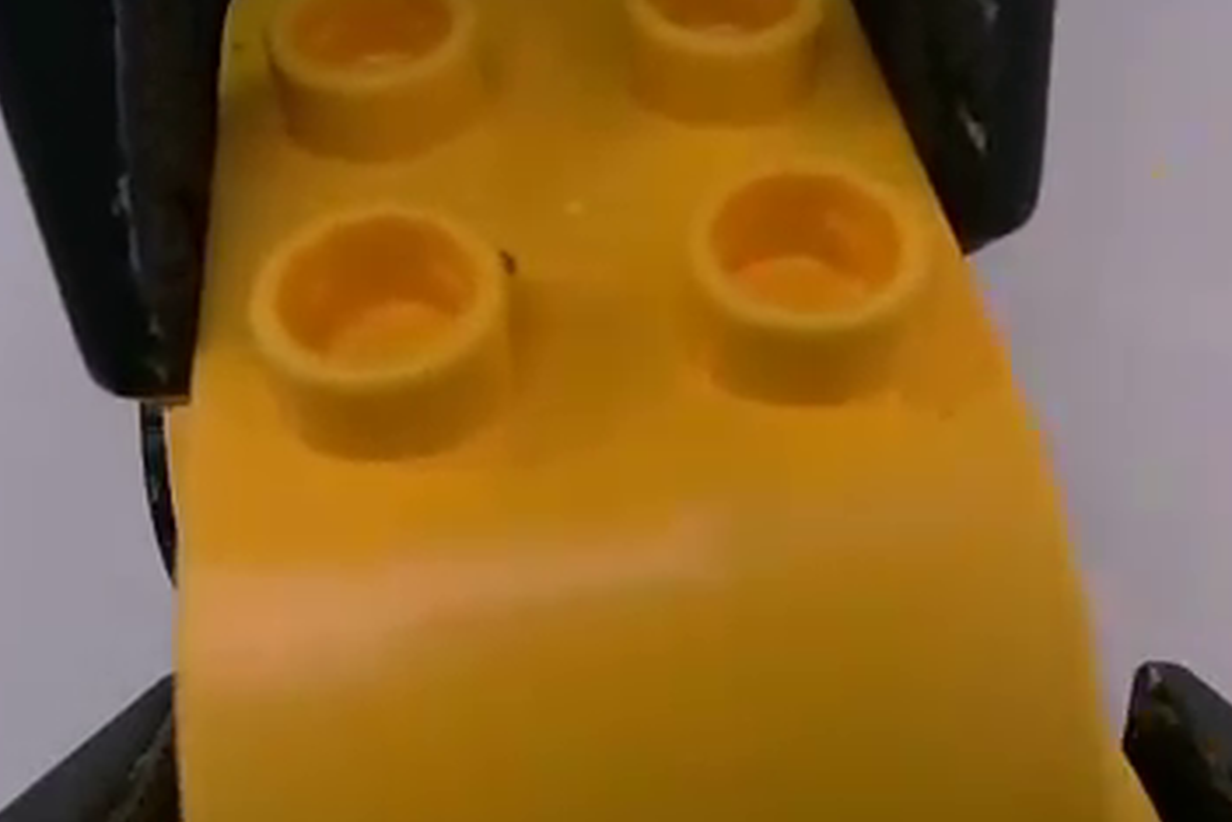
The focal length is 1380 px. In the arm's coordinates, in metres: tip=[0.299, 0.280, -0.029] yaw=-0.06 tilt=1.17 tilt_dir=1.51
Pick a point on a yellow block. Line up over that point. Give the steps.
Yellow block: pixel (642, 722)
Spot straight below the gripper: (689, 753)
Error right in the image ~ -0.002 m
Error up in the image ~ -0.017 m (measured in the arm's xy plane; from this camera angle, the point appears above the landing spot)
Image right, in the arm's axes = (cos(yaw), sin(yaw)) = (cos(-0.06), sin(-0.06)) = (0.998, -0.060)
Image up, in the arm's axes = (-sin(yaw), cos(yaw)) = (0.060, 0.998)
Move = error right * image right + error up * image up = -0.002 * (0.998, -0.060) + (-0.017) * (0.060, 0.998) = (-0.003, -0.017) m
New position = tip + move = (0.299, 0.280) + (-0.003, -0.017) = (0.296, 0.263) m
Length of the move = sqrt((-0.003)**2 + (-0.017)**2) = 0.017 m
Lined up already (within 0.02 m)? 0.017 < 0.02, so yes
